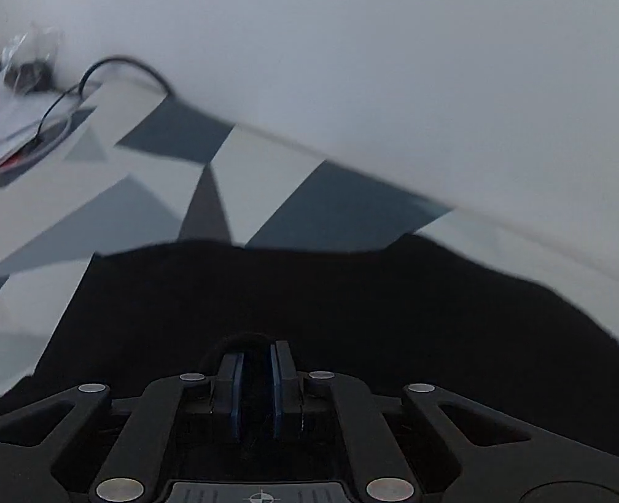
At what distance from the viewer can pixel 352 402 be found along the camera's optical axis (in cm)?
8.8

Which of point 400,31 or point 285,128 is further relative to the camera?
point 285,128

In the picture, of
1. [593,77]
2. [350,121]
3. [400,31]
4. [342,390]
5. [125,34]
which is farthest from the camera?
[125,34]

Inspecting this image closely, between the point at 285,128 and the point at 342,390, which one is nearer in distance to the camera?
the point at 342,390

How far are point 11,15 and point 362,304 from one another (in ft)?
1.980

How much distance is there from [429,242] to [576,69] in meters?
0.156

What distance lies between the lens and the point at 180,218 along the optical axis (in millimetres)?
325

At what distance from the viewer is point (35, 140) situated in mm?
412

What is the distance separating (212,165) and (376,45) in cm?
16.6

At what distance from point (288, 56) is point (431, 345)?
0.240m

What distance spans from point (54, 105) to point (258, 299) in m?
0.375

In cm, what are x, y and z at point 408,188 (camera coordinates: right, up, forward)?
(7.9, 4.9, 35.6)

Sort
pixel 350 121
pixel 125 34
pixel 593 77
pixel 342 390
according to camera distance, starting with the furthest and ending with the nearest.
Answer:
pixel 125 34, pixel 350 121, pixel 593 77, pixel 342 390

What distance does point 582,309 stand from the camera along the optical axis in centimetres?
27.7

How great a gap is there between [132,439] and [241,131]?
37.1 cm

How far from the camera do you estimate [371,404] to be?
86 millimetres

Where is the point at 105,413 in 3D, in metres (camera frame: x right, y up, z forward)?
(-0.039, -0.032, 0.079)

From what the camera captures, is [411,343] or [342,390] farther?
[411,343]

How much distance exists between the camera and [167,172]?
364 millimetres

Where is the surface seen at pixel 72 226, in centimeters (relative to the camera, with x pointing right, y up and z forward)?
(-18.2, 1.9, 32.1)

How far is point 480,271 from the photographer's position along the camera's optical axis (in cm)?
29.5

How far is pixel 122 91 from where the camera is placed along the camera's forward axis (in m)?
0.443

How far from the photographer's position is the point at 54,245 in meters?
0.307
